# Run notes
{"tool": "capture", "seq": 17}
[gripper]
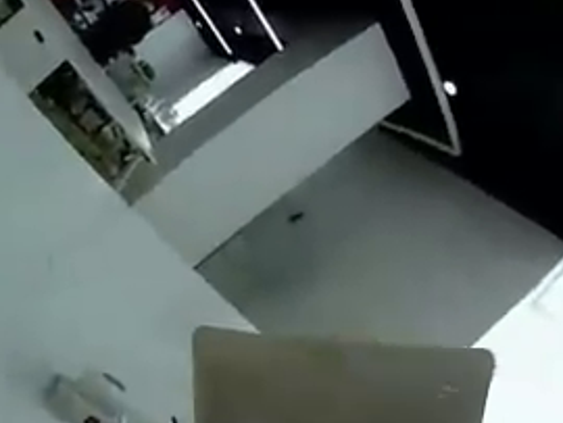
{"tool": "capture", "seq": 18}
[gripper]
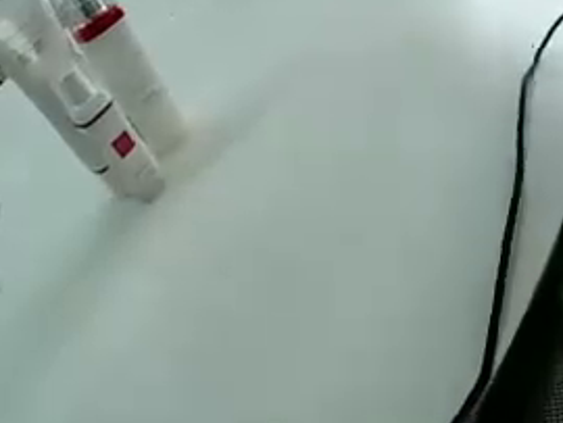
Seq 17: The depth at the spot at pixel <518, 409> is 6.8 feet.
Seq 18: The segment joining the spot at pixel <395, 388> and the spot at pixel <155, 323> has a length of 0.5 feet.
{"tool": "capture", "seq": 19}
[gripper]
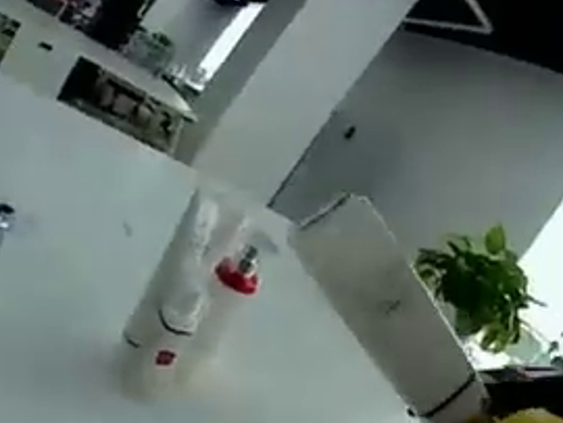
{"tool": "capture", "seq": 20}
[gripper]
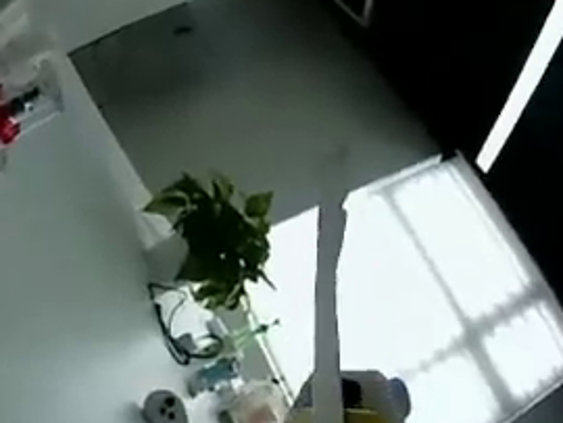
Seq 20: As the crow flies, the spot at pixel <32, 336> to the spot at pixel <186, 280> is 2.3 feet.
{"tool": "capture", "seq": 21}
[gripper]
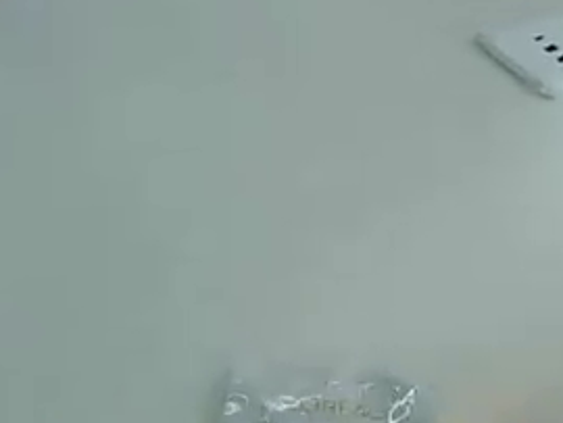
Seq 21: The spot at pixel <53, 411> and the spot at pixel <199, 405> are 0.2 feet apart.
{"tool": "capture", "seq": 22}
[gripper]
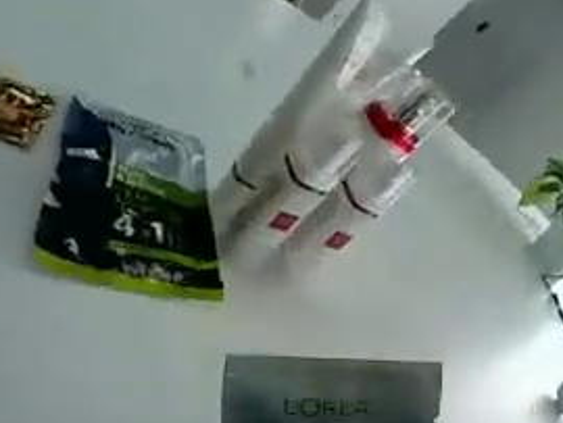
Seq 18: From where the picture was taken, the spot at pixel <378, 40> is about 1.2 feet away.
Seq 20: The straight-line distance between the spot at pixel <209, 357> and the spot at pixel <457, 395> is 5.9 feet.
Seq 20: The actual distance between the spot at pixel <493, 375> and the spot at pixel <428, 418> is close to 1.6 feet.
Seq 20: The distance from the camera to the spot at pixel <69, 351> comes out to 1.5 feet.
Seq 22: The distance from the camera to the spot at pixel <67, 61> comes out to 1.1 feet.
